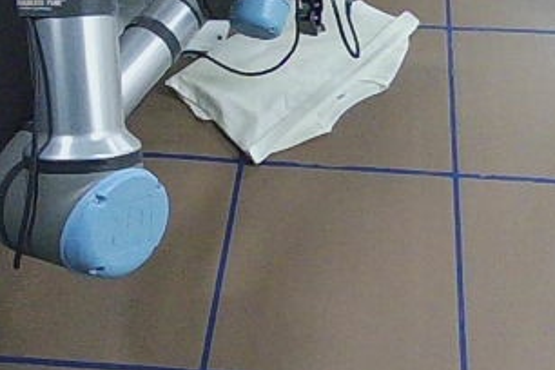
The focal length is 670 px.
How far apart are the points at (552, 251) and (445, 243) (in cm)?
18.3
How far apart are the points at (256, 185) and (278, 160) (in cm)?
6.8
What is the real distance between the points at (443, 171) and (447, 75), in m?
0.25
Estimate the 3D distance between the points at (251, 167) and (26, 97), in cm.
48.7
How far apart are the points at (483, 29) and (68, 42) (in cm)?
103.1
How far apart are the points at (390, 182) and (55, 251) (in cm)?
67.8
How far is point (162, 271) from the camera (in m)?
1.12
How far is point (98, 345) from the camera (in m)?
1.04
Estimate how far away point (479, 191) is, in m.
1.22
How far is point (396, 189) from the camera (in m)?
1.22
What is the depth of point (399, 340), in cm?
105.4
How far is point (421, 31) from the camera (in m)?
1.45
